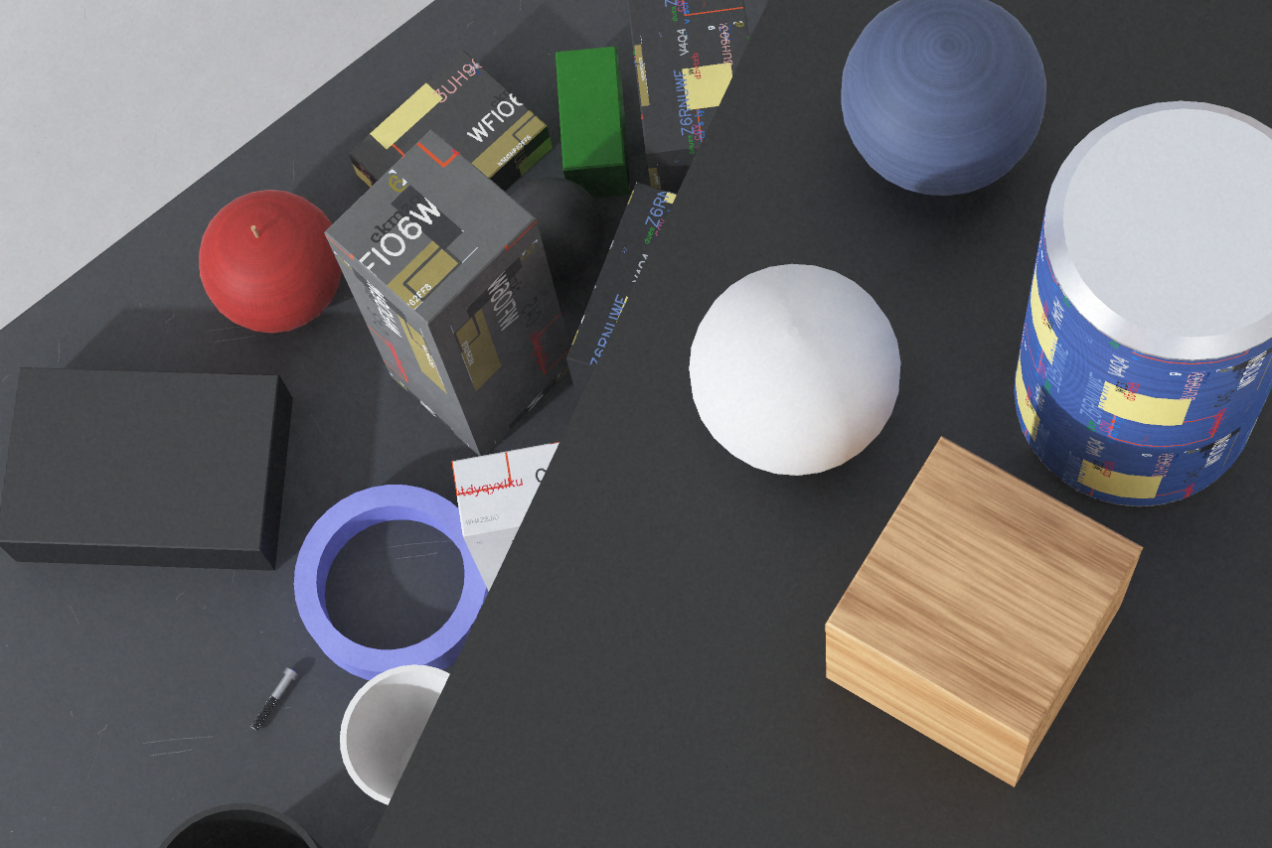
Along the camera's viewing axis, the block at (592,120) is one hundred forty centimetres out.
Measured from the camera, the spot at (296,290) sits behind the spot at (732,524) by sixty-three centimetres.
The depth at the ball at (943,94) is seventy-one centimetres.
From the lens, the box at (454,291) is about one hundred twenty centimetres away.
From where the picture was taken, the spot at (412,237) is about one hundred twenty-one centimetres away.
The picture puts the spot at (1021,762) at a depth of sixty-seven centimetres.
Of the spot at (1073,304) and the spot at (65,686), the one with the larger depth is the spot at (65,686).
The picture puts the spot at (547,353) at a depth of one hundred thirty-five centimetres.
